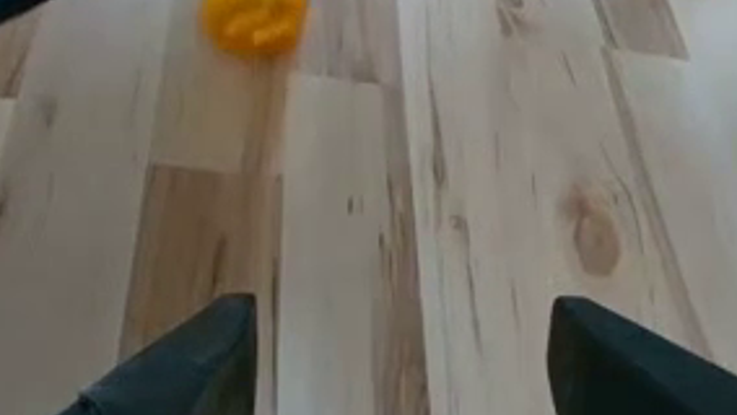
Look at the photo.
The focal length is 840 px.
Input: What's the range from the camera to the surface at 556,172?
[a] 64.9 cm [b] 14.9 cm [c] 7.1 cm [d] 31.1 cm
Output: d
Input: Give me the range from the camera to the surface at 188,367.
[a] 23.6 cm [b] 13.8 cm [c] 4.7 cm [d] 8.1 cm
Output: d
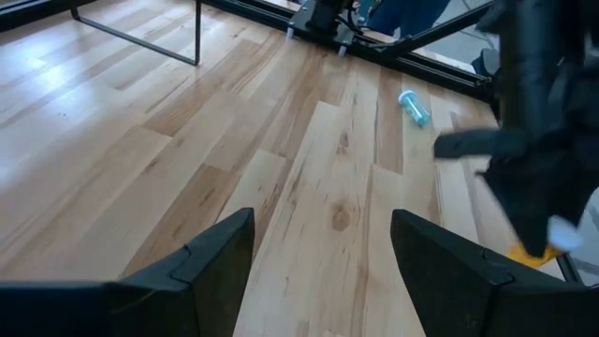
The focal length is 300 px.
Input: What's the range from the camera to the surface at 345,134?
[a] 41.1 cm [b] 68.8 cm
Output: a
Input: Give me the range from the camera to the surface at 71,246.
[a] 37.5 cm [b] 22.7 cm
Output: b
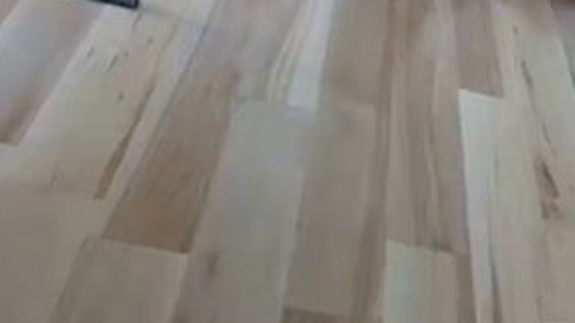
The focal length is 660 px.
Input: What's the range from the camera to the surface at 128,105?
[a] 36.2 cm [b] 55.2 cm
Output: a
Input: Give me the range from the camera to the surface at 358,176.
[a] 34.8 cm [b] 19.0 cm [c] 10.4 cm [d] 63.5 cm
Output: a
